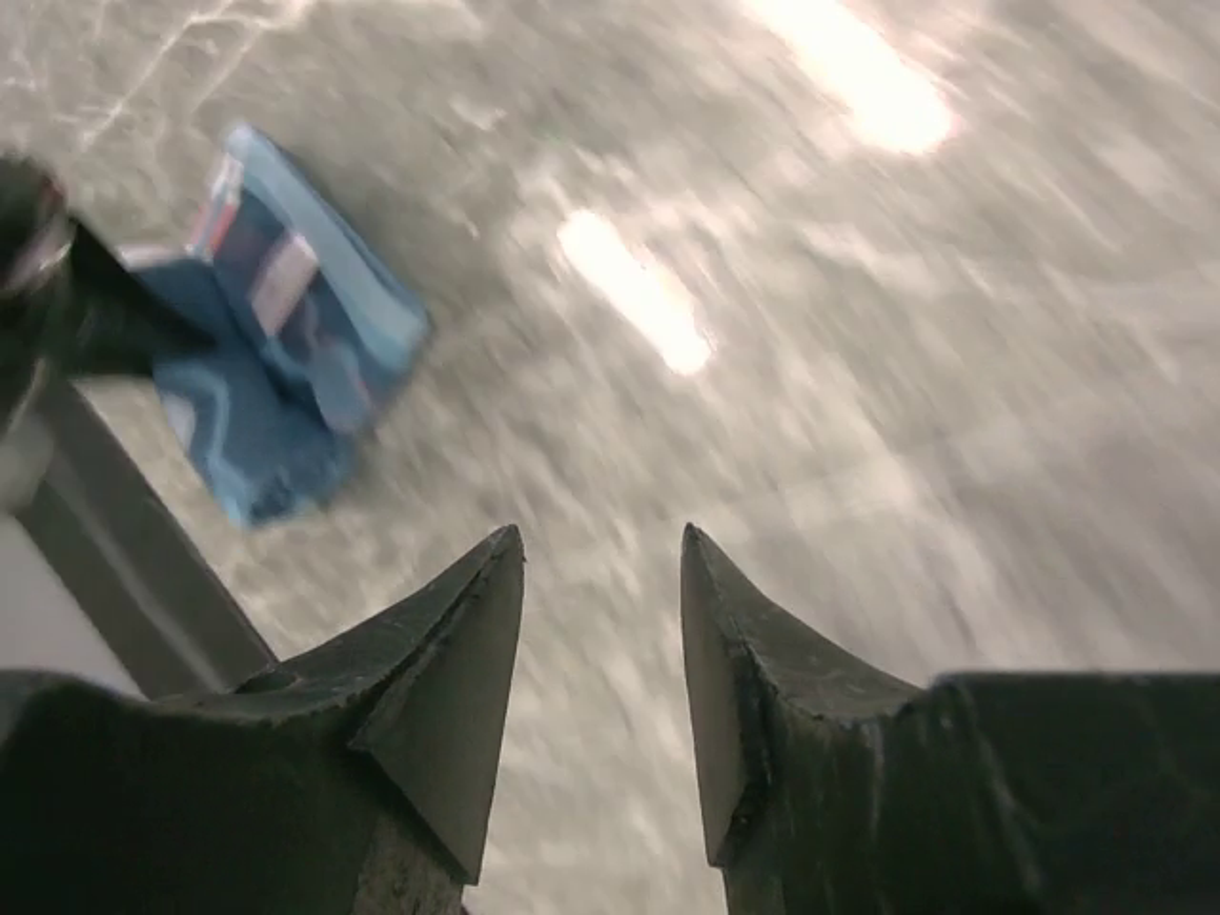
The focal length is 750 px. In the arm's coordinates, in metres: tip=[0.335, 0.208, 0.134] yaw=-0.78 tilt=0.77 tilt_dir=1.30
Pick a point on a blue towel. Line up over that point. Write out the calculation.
Blue towel: pixel (315, 325)
Spot straight below the gripper: (767, 434)
Gap right in the picture ≈ -0.195 m
Gap up in the picture ≈ 0.034 m
Picture right, in the arm's axes = (cos(yaw), sin(yaw)) = (cos(-0.78), sin(-0.78)) = (0.711, -0.703)
Picture up, in the arm's axes = (-sin(yaw), cos(yaw)) = (0.703, 0.711)
Move = gap right × picture right + gap up × picture up = -0.195 × (0.711, -0.703) + 0.034 × (0.703, 0.711) = (-0.115, 0.161) m
Goal = tip + move = (0.335, 0.208) + (-0.115, 0.161) = (0.220, 0.369) m
Length of the move = √((-0.115)² + 0.161²) = 0.198 m
Lined up before moving (within 0.02 m)? 0.198 ≥ 0.02, so no
